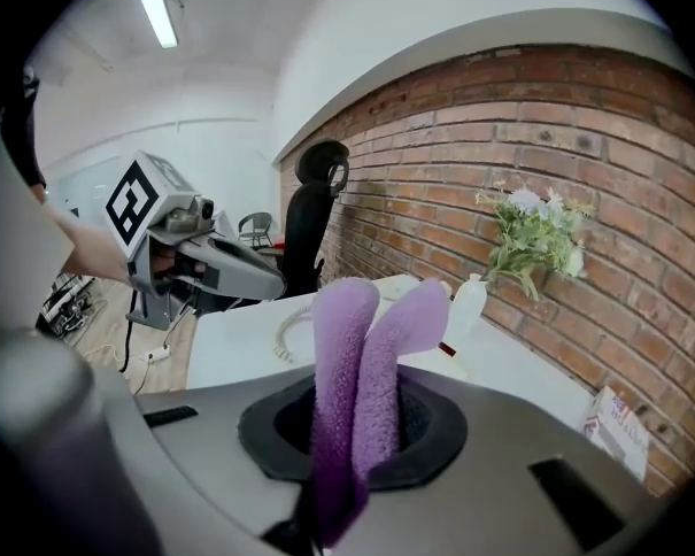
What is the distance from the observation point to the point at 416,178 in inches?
18.80

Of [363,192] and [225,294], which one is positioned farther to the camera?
[363,192]

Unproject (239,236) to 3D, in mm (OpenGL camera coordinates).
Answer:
(-1666, 638, -2408)

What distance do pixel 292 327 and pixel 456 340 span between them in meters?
0.33

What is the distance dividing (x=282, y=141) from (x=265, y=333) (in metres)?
1.97

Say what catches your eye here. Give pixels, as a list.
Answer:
- cloth (356,348)

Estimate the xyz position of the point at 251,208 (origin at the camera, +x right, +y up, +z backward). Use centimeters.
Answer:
(-154.4, 109.7, -246.8)

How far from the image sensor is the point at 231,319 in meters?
0.31

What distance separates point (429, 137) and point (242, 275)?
59.4cm

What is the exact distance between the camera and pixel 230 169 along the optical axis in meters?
2.10

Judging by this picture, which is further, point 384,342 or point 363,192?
point 363,192

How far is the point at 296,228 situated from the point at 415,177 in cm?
39.9

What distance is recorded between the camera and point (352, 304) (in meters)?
0.09

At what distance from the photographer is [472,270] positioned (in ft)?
1.25

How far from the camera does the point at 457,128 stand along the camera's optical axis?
1.047ft

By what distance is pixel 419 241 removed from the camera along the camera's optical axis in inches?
20.31

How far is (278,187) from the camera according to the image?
2.50 meters

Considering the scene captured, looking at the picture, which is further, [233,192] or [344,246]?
[233,192]
